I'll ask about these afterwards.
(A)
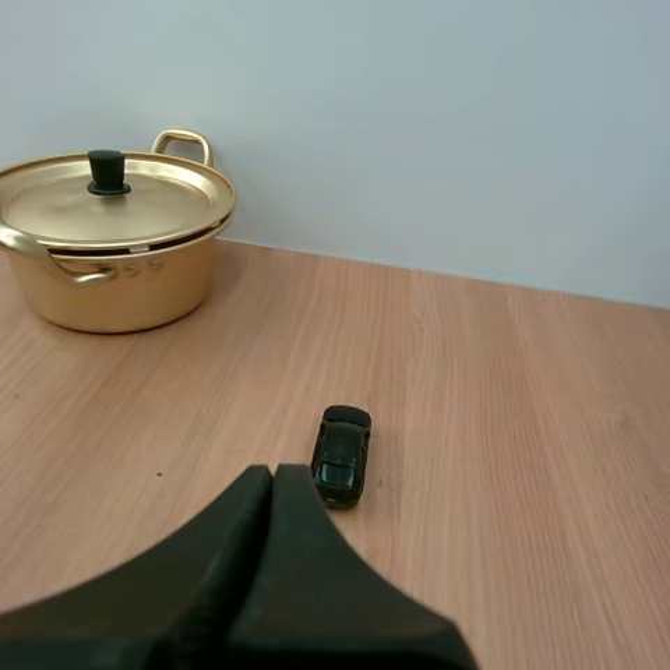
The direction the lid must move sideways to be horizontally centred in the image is right.
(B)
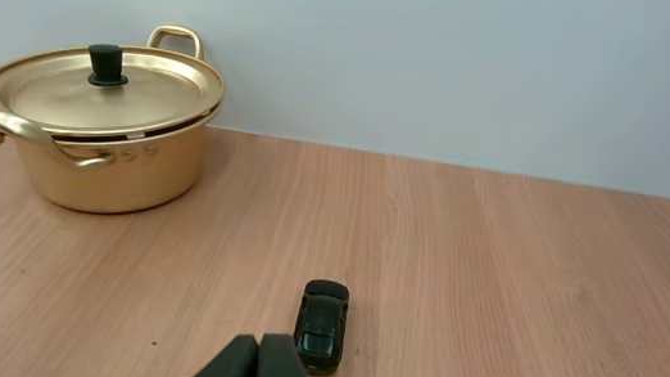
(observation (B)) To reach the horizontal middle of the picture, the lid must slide right.
